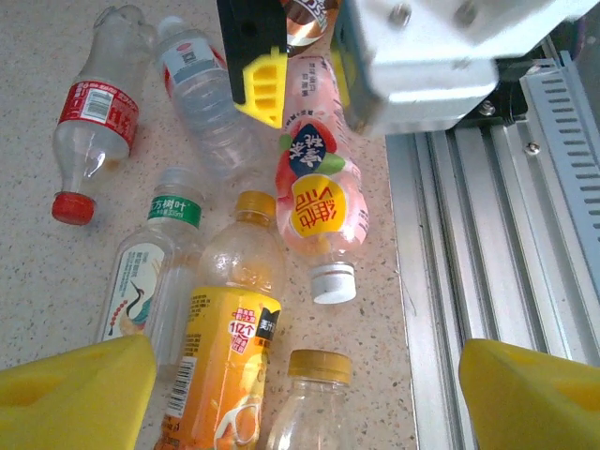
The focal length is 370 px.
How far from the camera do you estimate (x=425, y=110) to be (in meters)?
0.108

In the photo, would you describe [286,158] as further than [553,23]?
Yes

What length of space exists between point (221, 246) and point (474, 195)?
205mm

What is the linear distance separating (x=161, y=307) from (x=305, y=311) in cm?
10.3

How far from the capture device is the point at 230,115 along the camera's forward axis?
12.65 inches

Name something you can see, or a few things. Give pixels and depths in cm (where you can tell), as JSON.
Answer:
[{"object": "aluminium rail", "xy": [487, 262], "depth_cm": 27.3}, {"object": "orange-labelled bottle", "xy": [225, 366], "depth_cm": 21.4}, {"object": "clear yellow-capped bottle", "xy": [314, 403]}]

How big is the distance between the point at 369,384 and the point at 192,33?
33.7cm

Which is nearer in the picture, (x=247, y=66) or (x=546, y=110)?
(x=247, y=66)

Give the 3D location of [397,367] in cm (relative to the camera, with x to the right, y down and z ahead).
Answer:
(6.8, 9.9, 25.3)

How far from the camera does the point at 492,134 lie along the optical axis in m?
0.316

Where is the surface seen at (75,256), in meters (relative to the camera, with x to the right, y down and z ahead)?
(-0.204, 0.029, 0.329)

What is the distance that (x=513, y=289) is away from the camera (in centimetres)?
26.3

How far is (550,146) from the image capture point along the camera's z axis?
30.4 cm

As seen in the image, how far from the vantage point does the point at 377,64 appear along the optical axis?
0.099 metres

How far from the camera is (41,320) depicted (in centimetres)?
30.8

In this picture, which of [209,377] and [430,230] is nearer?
[209,377]

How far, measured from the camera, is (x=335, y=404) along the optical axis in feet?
0.756

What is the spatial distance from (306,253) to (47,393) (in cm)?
18.8
